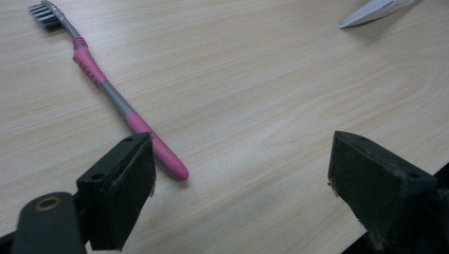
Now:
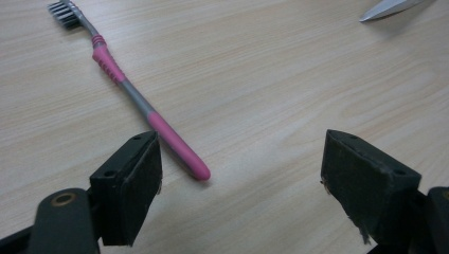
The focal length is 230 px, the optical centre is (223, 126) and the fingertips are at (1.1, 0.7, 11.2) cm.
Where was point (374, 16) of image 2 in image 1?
[352, 23]
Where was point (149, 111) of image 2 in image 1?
[129, 112]
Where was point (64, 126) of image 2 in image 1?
[40, 127]
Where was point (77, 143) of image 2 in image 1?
[54, 144]
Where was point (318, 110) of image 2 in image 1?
[298, 112]
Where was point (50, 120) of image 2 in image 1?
[26, 121]
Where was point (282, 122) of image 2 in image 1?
[262, 123]
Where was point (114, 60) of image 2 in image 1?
[96, 62]
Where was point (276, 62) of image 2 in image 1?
[258, 66]
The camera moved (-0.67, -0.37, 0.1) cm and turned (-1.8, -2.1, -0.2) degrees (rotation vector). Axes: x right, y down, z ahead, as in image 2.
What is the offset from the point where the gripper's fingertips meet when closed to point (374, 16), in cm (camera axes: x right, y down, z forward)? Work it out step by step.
Match in image 1: (352, 23)
Lens distortion: small
Without the rotation = (352, 23) rotated by (1.8, 2.1, 0.2) degrees = (366, 12)
Parallax in x = 366 - 374 = -8 px, too small to triangulate
Estimated depth: about 20.7 cm
Right of the camera: about 13.8 cm
Down from the camera: about -10.0 cm
From the fingertips = (right, down, depth) - fingertips = (13.8, -10.0, 20.7) - (1.1, 0.7, 11.2) = (12.7, -10.7, 9.5) cm
Between the fingers? no
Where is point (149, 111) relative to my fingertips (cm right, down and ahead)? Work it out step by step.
Match in image 1: (129, 112)
Lens distortion: small, but the point shifts too little to triangulate reliably
Estimated depth: about 13.2 cm
Right of the camera = (x - centre x) * depth / focal length = (149 - 223) * 13.2 / 230 = -4.2 cm
Down from the camera = (y - centre y) * depth / focal length = (111 - 126) * 13.2 / 230 = -0.9 cm
From the fingertips = (right, down, depth) - fingertips = (-4.2, -0.9, 13.2) - (1.1, 0.7, 11.2) = (-5.3, -1.6, 2.0) cm
Between the fingers? no
